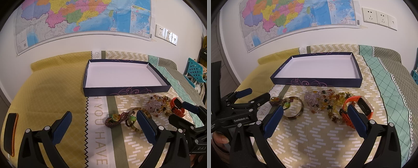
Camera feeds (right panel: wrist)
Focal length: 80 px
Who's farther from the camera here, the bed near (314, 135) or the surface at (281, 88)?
The surface at (281, 88).

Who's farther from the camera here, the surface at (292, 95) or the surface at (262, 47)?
The surface at (262, 47).

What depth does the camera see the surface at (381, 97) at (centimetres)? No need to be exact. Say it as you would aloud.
Fifteen centimetres.

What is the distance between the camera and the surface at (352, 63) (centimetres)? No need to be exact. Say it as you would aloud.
Twenty-nine centimetres.

